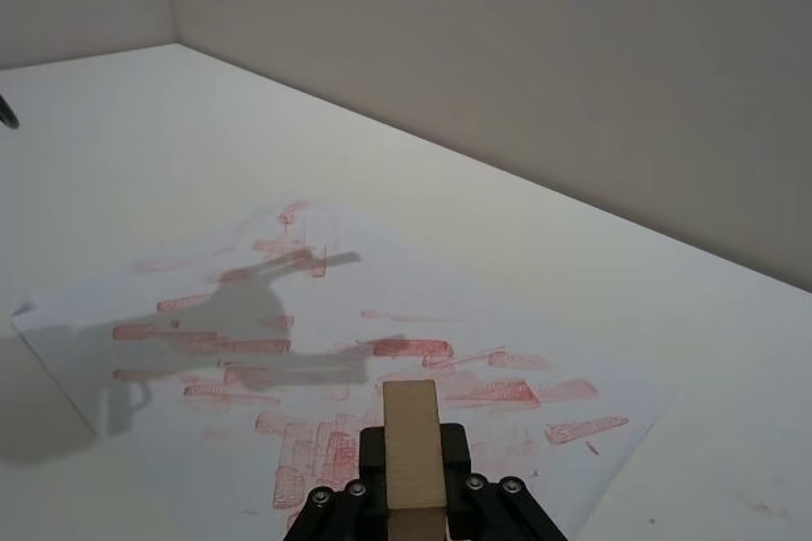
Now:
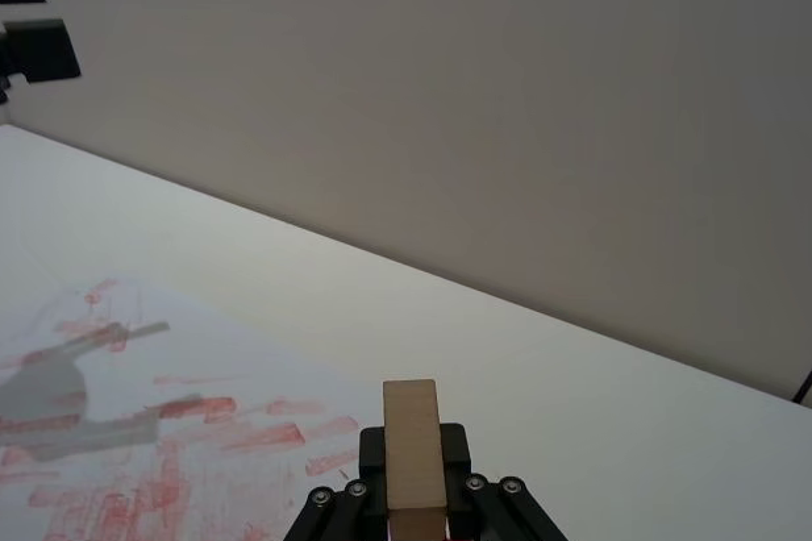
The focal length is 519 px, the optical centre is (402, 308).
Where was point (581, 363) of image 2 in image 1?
out of view
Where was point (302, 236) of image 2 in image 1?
[490, 171]
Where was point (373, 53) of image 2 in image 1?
out of view
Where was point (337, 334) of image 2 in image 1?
[551, 284]
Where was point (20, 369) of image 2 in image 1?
[225, 285]
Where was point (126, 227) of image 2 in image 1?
[306, 148]
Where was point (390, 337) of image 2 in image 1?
[613, 293]
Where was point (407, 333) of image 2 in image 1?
[632, 291]
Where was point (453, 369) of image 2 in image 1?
[696, 339]
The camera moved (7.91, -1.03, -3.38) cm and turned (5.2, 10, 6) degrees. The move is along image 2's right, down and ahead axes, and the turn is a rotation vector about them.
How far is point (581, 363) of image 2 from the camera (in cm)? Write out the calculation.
In image 1: out of view, so can't triangulate
Depth by eye ≈ 35.0 cm
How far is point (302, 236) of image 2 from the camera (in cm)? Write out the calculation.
In image 1: (490, 171)
Lens distortion: small
Corrected for the turn = (490, 171) rotated by (-5.2, -10, -6) degrees = (386, 218)
Parallax in x = 386 - 302 = 84 px
Pixels from centre = 386 - 402 = -16 px
Depth = (focal length · move right - pixels from centre · move ahead) / parallax = (519 · 7.91 - (-16) · (-3.38)) / 84 = (4105.29 - 54.08) / 84 = 4051.21 / 84 = 48.2 cm
